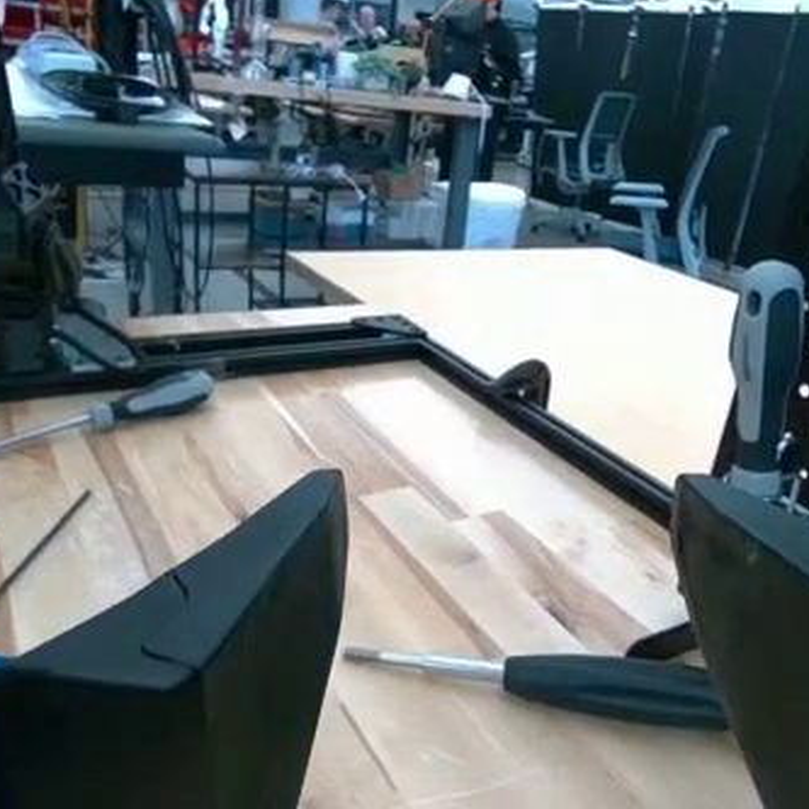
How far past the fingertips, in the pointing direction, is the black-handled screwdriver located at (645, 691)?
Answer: Still 0.200 m.
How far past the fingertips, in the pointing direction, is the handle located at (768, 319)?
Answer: Still 0.221 m.
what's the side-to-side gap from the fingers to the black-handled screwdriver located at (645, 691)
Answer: 0.084 m to the right, roughly.
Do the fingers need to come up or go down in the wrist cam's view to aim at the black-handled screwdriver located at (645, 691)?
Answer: Nudge it down.
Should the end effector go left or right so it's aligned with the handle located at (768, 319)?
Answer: That's right.
